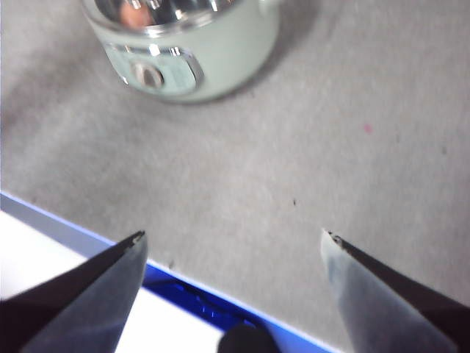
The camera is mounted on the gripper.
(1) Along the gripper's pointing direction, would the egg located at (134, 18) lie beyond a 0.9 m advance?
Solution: no
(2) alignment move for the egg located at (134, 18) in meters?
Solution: Approximately 0.139 m to the left and 0.106 m up.
